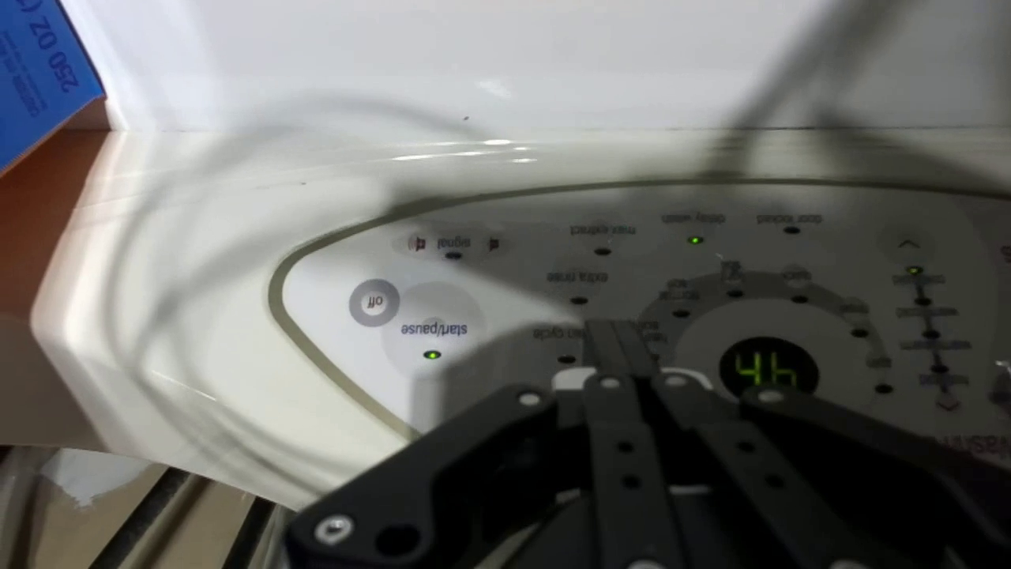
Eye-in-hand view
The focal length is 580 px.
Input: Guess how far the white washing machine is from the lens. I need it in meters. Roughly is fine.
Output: It's about 0.21 metres away.
